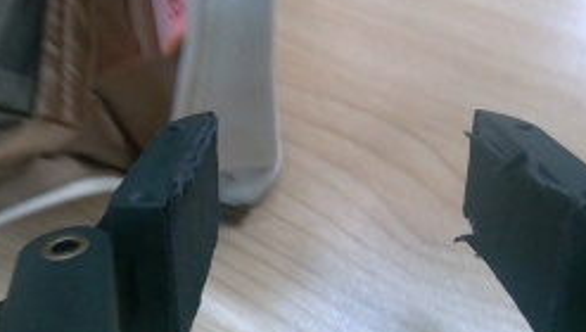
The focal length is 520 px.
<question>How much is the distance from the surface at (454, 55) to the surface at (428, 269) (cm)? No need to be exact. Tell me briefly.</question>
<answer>Straight line: 9 cm.</answer>
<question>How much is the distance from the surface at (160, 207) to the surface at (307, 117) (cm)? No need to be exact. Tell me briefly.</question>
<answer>Straight line: 12 cm.</answer>
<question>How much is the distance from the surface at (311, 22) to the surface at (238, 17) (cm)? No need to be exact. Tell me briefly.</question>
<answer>Straight line: 9 cm.</answer>
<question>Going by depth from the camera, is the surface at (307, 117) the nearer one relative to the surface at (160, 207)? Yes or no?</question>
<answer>no</answer>
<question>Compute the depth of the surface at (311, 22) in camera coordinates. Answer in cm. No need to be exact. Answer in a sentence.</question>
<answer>It's about 21 cm away.</answer>
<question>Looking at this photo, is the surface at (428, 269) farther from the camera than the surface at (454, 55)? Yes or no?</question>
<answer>no</answer>
